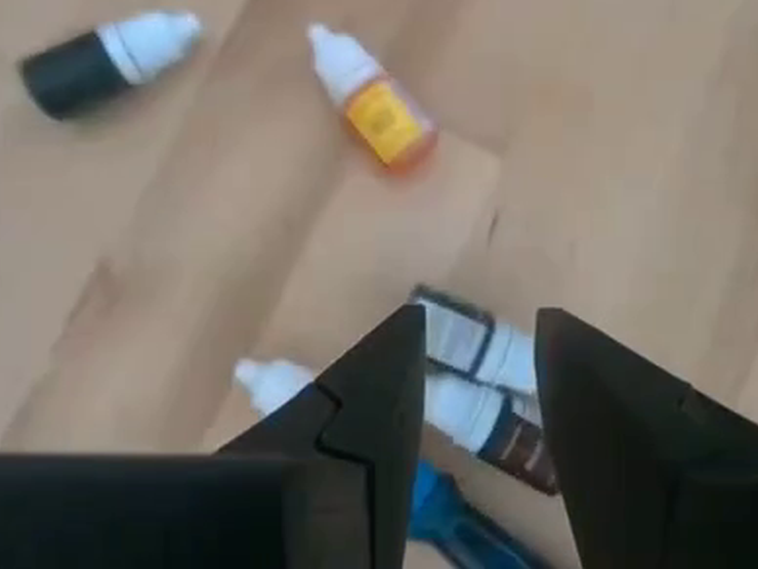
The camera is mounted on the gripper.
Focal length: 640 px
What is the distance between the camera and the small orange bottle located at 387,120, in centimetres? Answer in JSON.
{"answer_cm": 17.3}
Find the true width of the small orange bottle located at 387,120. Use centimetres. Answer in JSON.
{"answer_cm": 1.6}
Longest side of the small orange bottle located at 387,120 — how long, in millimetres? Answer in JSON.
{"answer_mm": 50}
